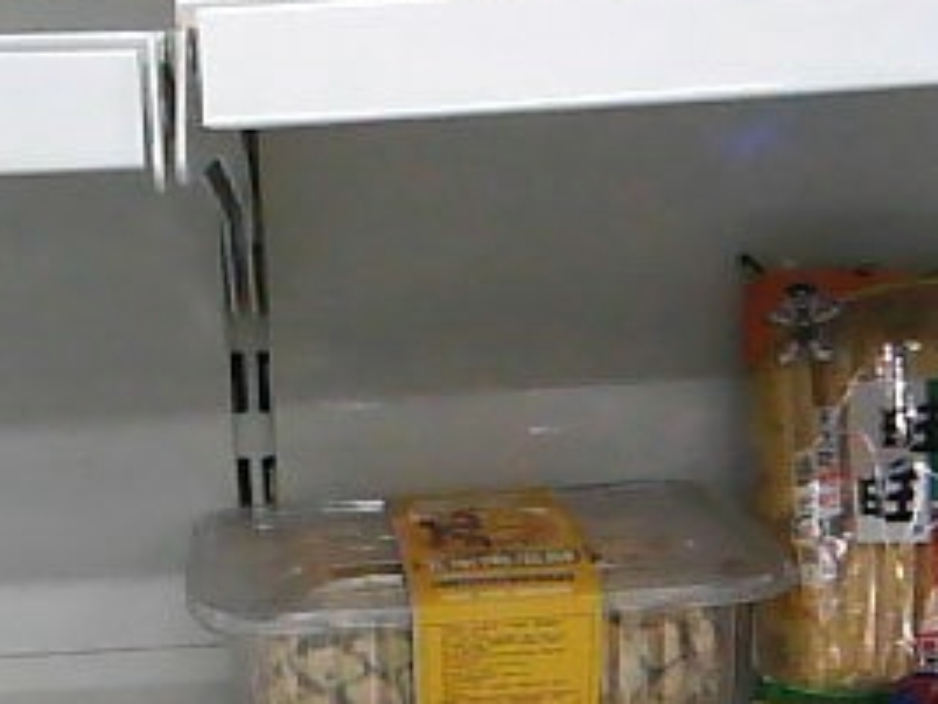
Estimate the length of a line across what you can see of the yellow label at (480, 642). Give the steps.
Real size: about 7.0 cm
Edges: (416, 649), (601, 630)
Apparent size = sqrt((601 - 416)^2 + (649 - 630)^2) = 186 px
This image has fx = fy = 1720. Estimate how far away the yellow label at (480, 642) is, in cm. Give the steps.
Distance = focal length * real size / apparent size = 1720 * 7.0 / 186 = 64.7 cm
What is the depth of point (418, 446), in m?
0.793
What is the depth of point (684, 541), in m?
0.712
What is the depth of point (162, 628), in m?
0.814
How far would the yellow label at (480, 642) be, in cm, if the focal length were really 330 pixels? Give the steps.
Distance = focal length * real size / apparent size = 330 * 7.0 / 186 = 12.4 cm
